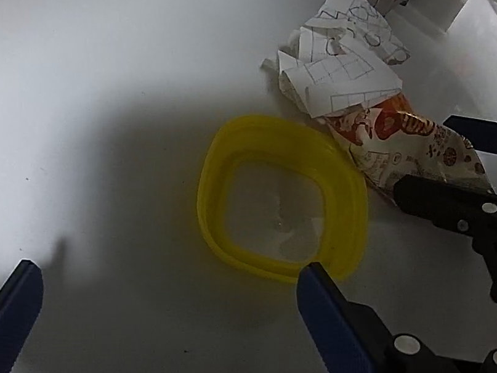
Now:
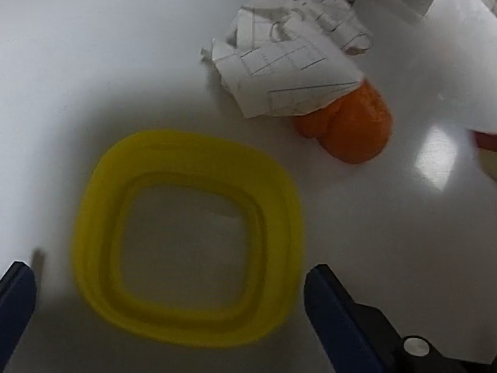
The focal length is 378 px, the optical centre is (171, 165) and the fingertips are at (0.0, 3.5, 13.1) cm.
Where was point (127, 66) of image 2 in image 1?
[187, 69]
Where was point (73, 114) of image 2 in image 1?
[126, 113]
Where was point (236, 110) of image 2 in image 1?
[298, 111]
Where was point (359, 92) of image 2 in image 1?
[394, 97]
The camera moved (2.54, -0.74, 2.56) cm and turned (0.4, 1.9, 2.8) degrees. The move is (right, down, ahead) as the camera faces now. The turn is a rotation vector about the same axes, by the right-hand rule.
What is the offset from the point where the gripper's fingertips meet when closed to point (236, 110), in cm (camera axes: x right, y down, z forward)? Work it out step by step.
Match in image 1: (298, 111)
Lens distortion: too large to triangulate
Depth by eye ≈ 16.6 cm
Right of the camera = (x - centre x) × depth / focal length = (236 - 171) × 16.6 / 378 = 2.9 cm
Down from the camera = (y - centre y) × depth / focal length = (110 - 165) × 16.6 / 378 = -2.4 cm
From the fingertips = (right, down, depth) - fingertips = (2.9, -2.4, 16.6) - (0.0, 3.5, 13.1) = (2.9, -5.9, 3.5) cm
Would closing now pinch that exact spot? no
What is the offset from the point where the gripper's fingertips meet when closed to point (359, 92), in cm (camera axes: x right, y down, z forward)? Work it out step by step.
Match in image 1: (394, 97)
Lens distortion: too large to triangulate
Depth by eye ≈ 13.9 cm
Right of the camera ≈ 7.7 cm
Down from the camera ≈ -3.0 cm
From the fingertips = (right, down, depth) - fingertips = (7.7, -3.0, 13.9) - (0.0, 3.5, 13.1) = (7.7, -6.5, 0.8) cm
Would closing now pinch that exact spot? no
